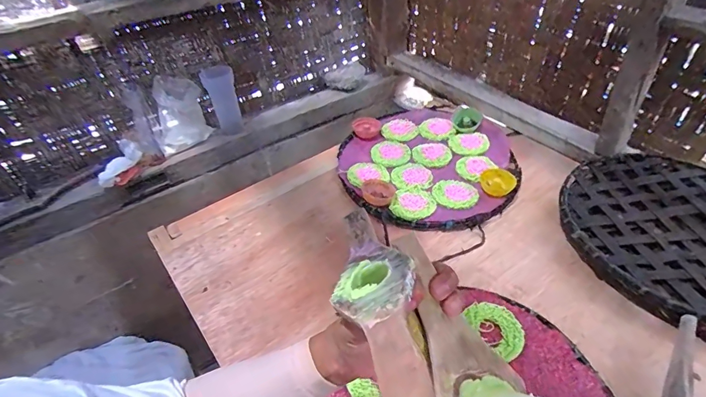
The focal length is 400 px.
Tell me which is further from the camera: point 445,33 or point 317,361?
point 445,33

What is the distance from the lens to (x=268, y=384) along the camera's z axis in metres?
0.372

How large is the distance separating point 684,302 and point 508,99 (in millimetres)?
659

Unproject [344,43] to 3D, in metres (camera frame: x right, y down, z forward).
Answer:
(-0.027, -0.498, 1.284)

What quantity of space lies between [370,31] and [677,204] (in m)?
0.972

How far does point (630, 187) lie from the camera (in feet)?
2.304

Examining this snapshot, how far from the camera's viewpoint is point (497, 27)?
1.023 meters

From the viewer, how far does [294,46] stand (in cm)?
118.6

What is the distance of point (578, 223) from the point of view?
635mm

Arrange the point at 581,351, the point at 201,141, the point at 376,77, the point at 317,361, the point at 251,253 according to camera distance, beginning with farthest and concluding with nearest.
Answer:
the point at 376,77 → the point at 201,141 → the point at 251,253 → the point at 581,351 → the point at 317,361

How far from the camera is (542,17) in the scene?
931 millimetres

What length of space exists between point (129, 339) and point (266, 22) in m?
0.996

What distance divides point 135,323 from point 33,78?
70.3 cm

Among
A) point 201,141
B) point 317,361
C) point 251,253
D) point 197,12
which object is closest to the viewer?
point 317,361

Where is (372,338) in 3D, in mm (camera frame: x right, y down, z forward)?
(12, 89, 252)

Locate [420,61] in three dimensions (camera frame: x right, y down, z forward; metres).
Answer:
(0.211, -0.428, 1.246)

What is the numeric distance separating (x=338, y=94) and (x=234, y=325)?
85.7cm

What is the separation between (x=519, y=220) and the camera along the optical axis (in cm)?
68.7

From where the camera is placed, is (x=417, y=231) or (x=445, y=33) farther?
(x=445, y=33)

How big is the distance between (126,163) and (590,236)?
0.990 meters

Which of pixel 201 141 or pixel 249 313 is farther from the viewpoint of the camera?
pixel 201 141

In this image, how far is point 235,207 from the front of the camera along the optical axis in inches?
29.51

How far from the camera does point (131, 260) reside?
1.066 meters
